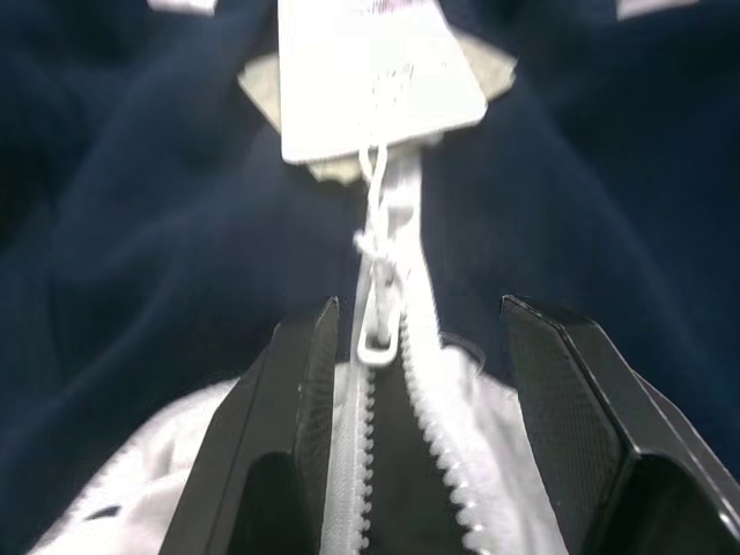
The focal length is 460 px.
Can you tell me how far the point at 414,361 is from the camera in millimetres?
104

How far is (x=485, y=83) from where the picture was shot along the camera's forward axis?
0.146 metres

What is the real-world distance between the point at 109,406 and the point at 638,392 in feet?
0.333

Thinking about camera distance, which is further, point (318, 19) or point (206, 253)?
point (318, 19)

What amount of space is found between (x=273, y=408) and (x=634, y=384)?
53 millimetres

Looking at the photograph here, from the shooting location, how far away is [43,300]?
113mm

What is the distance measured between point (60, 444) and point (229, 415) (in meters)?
0.056

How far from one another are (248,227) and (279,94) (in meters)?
0.052

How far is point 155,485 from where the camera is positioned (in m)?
0.083

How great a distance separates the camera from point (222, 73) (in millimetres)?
144

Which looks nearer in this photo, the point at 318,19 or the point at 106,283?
the point at 106,283

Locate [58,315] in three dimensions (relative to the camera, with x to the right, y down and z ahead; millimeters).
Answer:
(-76, 9, 110)

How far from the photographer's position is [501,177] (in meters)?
0.134

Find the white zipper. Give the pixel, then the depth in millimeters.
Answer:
(433,386), 101 millimeters

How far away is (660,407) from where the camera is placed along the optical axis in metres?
0.063

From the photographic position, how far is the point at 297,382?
0.070 meters

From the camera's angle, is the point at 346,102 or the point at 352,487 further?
the point at 346,102

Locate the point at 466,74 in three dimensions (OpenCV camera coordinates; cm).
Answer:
(3.1, -6.5, 14.4)
